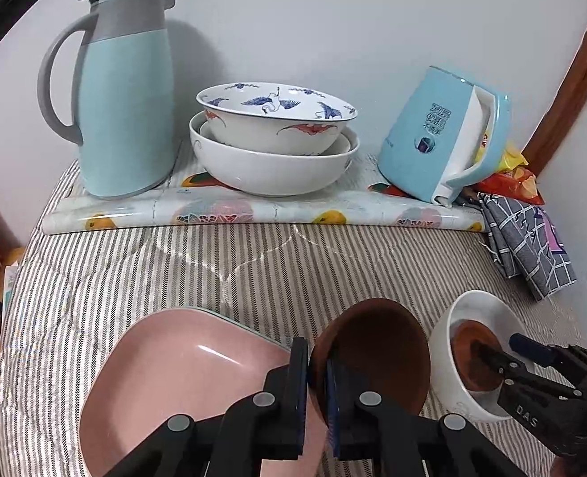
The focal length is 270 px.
Pixel column 405, row 67 is less than 0.8 meters from camera, true? (yes/no)
Yes
From pixel column 166, row 350, how far is pixel column 368, row 137?
About 0.440 meters
Which is closer to the camera if you compare pixel column 437, row 332 and pixel column 166, row 350?
Pixel column 166, row 350
In terms of distance to the camera, which is greater: pixel column 218, row 53 or pixel column 486, row 406?
Pixel column 218, row 53
Say how far pixel column 486, row 406 is from pixel column 218, row 53.
About 0.498 meters
